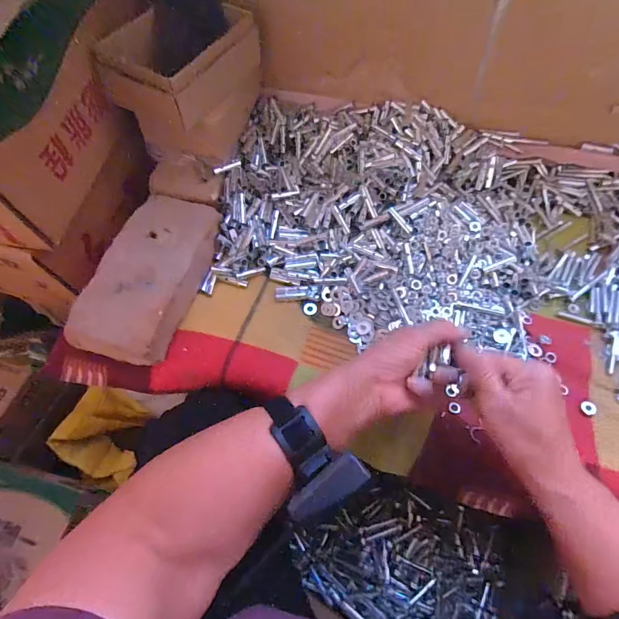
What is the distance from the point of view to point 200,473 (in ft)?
0.987

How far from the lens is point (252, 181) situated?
1.820ft

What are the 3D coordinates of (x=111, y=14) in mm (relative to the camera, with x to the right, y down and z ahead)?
(-245, -366, 467)

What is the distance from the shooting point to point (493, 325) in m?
0.459

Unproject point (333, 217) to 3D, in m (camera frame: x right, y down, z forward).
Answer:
(0.033, -0.130, 0.529)

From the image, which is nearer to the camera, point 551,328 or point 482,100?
point 551,328

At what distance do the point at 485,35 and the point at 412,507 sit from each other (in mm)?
646

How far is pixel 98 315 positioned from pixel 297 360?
23.3 cm

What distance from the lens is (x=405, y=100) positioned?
57.4 cm

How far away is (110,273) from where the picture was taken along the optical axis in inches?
17.71

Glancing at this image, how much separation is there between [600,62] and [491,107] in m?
0.127

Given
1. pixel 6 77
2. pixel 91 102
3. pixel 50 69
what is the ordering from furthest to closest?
pixel 91 102 → pixel 50 69 → pixel 6 77

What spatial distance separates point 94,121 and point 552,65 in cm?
59.5

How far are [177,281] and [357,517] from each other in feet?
1.369

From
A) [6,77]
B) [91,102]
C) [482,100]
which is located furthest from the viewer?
[482,100]

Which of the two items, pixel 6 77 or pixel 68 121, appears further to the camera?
pixel 68 121

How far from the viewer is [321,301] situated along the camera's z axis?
50.2 cm

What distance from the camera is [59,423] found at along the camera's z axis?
24.44 inches

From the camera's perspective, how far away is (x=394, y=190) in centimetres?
52.3

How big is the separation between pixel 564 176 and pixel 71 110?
2.225 ft

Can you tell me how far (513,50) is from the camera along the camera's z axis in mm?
491

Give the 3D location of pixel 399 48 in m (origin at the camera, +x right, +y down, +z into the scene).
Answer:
(0.124, -0.363, 0.524)
